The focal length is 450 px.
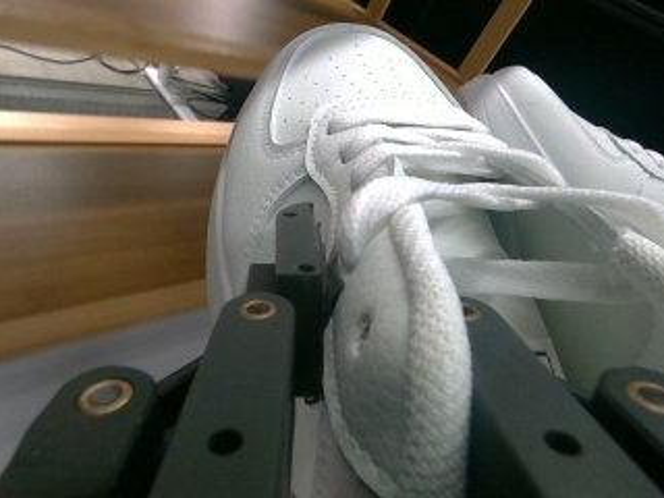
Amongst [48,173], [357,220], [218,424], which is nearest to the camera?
[218,424]

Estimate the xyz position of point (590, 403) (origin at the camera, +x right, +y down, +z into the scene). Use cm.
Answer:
(3.6, 2.2, 6.5)

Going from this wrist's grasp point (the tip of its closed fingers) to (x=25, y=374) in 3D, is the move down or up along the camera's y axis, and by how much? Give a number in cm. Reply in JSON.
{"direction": "down", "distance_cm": 6.3}

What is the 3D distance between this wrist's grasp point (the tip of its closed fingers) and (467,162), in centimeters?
4.4

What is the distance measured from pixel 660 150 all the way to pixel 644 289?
1.202 metres

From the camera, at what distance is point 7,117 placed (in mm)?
375

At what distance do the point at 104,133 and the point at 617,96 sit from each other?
1128 mm

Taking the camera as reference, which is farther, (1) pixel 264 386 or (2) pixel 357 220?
(2) pixel 357 220

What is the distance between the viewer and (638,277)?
9.3cm

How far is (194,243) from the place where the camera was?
0.370 meters

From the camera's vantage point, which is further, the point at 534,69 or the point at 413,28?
the point at 413,28

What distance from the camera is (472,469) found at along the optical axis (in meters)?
0.062

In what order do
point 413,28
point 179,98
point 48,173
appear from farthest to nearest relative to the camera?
point 179,98
point 413,28
point 48,173

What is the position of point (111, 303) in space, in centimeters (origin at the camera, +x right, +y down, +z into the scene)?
(-14.5, 3.6, 28.5)

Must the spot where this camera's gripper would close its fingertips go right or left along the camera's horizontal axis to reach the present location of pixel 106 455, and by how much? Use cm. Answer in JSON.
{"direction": "left", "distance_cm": 2.9}

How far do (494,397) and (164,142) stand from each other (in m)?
0.460

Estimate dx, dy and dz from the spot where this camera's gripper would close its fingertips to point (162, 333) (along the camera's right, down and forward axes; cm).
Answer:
(-11.8, 5.1, 18.4)

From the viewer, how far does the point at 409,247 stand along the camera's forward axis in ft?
0.273

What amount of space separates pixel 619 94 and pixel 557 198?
1.204 meters

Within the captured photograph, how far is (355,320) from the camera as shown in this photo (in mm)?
82

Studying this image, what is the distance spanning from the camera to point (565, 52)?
3.683 feet

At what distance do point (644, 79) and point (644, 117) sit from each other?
0.268 ft

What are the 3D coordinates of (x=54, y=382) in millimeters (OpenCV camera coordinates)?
(-156, 75, 241)

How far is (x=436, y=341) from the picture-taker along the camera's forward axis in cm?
6.8

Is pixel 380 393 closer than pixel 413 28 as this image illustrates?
Yes

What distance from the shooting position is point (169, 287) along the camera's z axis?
0.322 m
